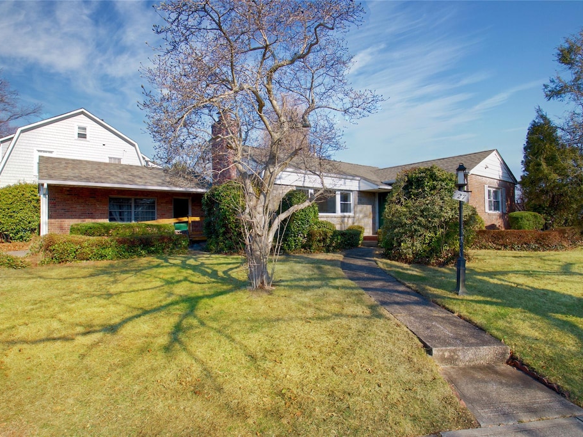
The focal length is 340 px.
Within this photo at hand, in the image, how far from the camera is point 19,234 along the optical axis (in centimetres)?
1470

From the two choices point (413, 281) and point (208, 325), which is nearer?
point (208, 325)

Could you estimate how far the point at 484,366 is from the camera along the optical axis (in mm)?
3963

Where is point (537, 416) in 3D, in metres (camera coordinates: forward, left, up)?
(3.03, -2.25, -1.81)

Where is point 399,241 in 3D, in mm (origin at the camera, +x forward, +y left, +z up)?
(9614, -3102, -660)

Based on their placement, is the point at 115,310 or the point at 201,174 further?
the point at 201,174

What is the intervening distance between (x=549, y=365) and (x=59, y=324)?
6083 mm

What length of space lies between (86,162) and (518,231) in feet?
59.6

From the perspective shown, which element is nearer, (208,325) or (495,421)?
(495,421)

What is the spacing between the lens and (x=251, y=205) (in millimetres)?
5927

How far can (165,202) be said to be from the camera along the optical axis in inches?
623

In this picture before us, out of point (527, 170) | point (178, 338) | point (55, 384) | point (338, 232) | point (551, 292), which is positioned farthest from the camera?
point (527, 170)

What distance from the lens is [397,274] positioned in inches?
309

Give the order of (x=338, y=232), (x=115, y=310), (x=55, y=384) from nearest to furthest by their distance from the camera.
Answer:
(x=55, y=384)
(x=115, y=310)
(x=338, y=232)

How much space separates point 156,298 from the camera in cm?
577

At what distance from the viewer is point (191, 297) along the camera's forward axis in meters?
5.85

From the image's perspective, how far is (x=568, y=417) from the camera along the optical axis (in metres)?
3.04

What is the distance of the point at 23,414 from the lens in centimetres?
301

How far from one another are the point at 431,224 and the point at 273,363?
681 cm

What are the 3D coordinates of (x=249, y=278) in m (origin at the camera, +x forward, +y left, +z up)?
(6.32, 0.76, -1.11)

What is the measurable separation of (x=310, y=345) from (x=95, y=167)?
14.4m

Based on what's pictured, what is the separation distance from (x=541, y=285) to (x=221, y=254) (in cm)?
853

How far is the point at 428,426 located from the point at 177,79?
7.14 meters
